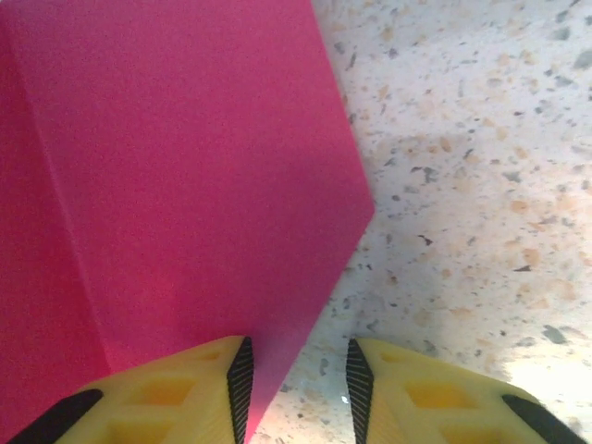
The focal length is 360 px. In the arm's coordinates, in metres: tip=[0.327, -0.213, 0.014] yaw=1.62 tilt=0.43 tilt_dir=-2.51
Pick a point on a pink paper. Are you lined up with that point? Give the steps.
Pink paper: at (194, 153)
Going straight down, the gripper lands at: (304, 346)
Offset right in the image ≈ -0.030 m
Offset up in the image ≈ 0.052 m
Image right, in the arm's axes = (cos(yaw), sin(yaw)) = (cos(1.62), sin(1.62)) = (-0.049, 0.999)
Image up, in the arm's axes = (-sin(yaw), cos(yaw)) = (-0.999, -0.049)
Move = offset right * image right + offset up * image up = -0.030 * (-0.049, 0.999) + 0.052 * (-0.999, -0.049) = (-0.050, -0.033) m
Goal = tip + move = (0.327, -0.213) + (-0.050, -0.033) = (0.277, -0.246) m
Distance to move = sqrt((-0.050)^2 + (-0.033)^2) = 0.060 m
Lined up (within 0.02 m)? 0.060 >= 0.02, so no
